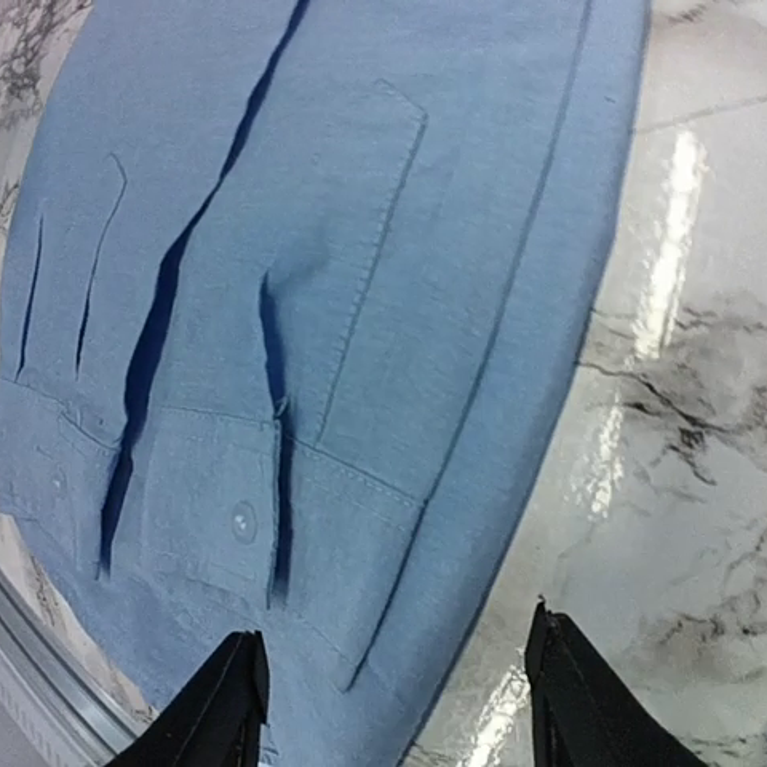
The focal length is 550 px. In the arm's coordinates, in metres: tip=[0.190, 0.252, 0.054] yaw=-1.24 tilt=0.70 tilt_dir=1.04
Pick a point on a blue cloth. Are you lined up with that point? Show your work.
Blue cloth: pixel (393, 259)
Going straight down, the gripper lands at: (446, 606)
Gap right in the image ≈ -0.016 m
Gap up in the image ≈ 0.084 m
Image right, in the arm's axes = (cos(yaw), sin(yaw)) = (cos(-1.24), sin(-1.24)) = (0.325, -0.946)
Image up, in the arm's axes = (-sin(yaw), cos(yaw)) = (0.946, 0.325)
Move = gap right × image right + gap up × image up = -0.016 × (0.325, -0.946) + 0.084 × (0.946, 0.325) = (0.074, 0.042) m
Target = tip + move = (0.190, 0.252) + (0.074, 0.042) = (0.264, 0.294) m
Distance to move = √(0.074² + 0.042²) = 0.085 m
Lined up (within 0.02 m)? 0.085 ≥ 0.02, so no
